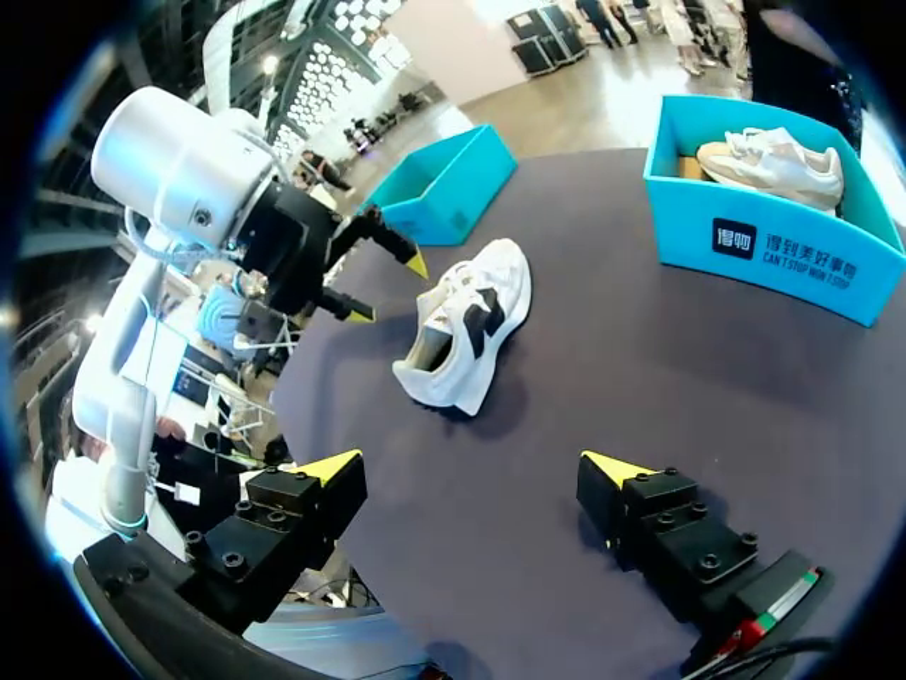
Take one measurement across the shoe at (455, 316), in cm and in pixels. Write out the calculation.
True span ≈ 12.9 cm
Edges: (420, 298), (503, 340)
Apparent span = √((503 − 420)² + (340 − 298)²) = 93 px
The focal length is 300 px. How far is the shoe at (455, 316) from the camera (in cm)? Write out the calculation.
Depth = focal length × true span ÷ apparent span = 300 × 12.9 ÷ 93 = 41.6 cm
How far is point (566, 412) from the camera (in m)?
0.334
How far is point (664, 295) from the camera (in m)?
0.322
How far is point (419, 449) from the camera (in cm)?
43.1
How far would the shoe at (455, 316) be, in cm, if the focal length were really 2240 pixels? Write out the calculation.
Depth = focal length × true span ÷ apparent span = 2240 × 12.9 ÷ 93 = 310.7 cm
